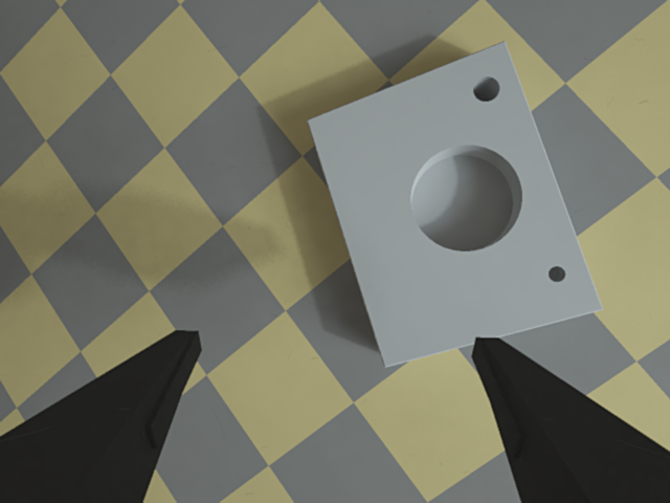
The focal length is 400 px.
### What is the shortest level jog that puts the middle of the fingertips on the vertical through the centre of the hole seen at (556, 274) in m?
Approx. 0.073 m.

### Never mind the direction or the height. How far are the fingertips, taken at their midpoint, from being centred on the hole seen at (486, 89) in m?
Approx. 0.098 m.

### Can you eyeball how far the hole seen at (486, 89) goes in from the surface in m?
Approx. 0.017 m.

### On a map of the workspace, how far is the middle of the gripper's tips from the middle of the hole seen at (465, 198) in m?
Approx. 0.061 m.

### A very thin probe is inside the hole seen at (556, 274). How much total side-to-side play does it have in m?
Approx. 0.006 m.

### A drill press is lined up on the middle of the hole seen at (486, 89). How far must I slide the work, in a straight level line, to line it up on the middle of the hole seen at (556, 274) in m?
Approx. 0.071 m.

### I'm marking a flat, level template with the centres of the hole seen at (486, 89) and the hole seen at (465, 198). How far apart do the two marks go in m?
Approx. 0.040 m.

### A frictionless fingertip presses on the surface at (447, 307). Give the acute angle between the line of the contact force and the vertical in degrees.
Approx. 0 deg.

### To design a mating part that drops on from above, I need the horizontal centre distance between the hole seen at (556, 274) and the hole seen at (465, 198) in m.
Approx. 0.041 m.

